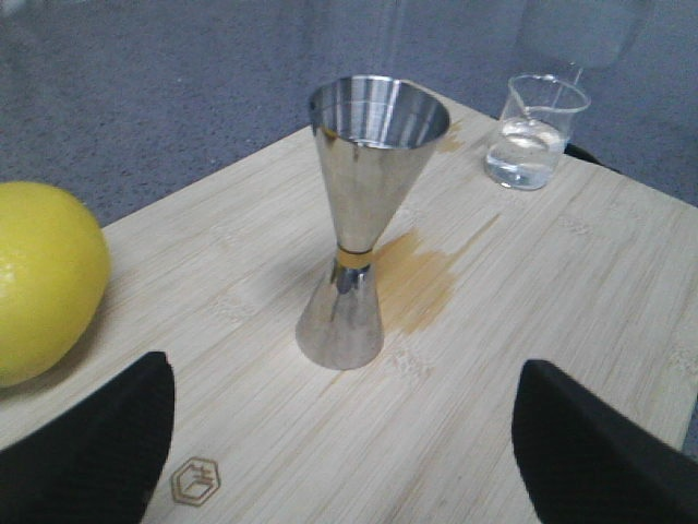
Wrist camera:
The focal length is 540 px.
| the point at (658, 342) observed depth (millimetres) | 268 |
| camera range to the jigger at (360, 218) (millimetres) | 188 |
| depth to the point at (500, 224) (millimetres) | 326 |
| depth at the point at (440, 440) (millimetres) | 215 |
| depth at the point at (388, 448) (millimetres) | 210 |
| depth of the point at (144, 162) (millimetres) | 360 |
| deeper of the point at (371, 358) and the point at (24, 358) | point at (371, 358) |
